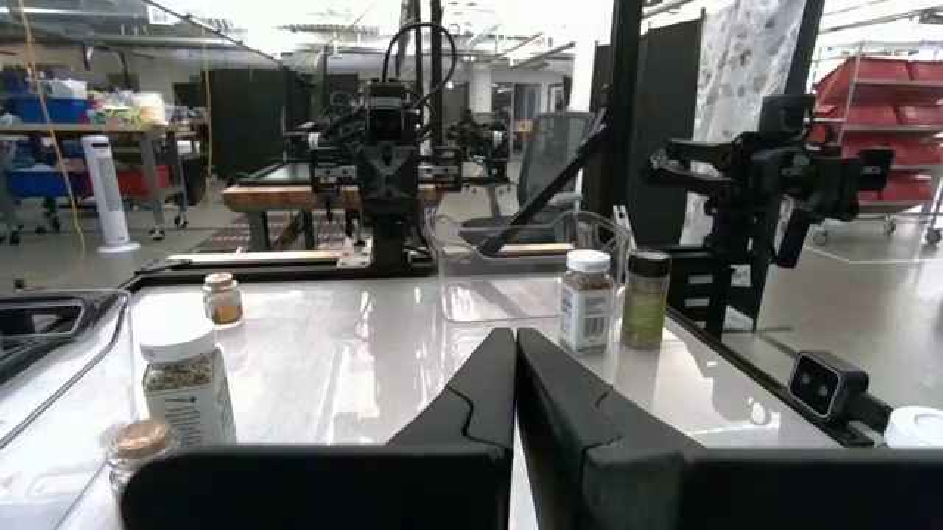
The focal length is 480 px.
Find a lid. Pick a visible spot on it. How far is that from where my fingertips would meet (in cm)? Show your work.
Where the fingertips would meet: at (519, 352), depth: about 11.0 cm
Lid: at (650, 262), depth: about 51.8 cm
Forward = object depth - fingertip depth = 51.8 - 11.0 = 40.8 cm
Right of the fingertips: about 18.1 cm
Down from the fingertips: about -2.6 cm
Total distance = sqrt(forward^2 + right^2 + down^2) = sqrt(40.8^2 + 18.1^2 + (-2.6)^2) = 44.7 cm
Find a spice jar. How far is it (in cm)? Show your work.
Pixel: (587, 280)
Edges: (584, 354), (589, 251)
Apparent span = sqrt((589 - 584)^2 + (354 - 251)^2) = 103 px
Actual span: about 11.5 cm
Depth = focal length * actual span / apparent span = 480 * 11.5 / 103 = 53.6 cm
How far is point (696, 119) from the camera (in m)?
3.276
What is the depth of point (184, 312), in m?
0.623
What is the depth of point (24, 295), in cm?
58.3
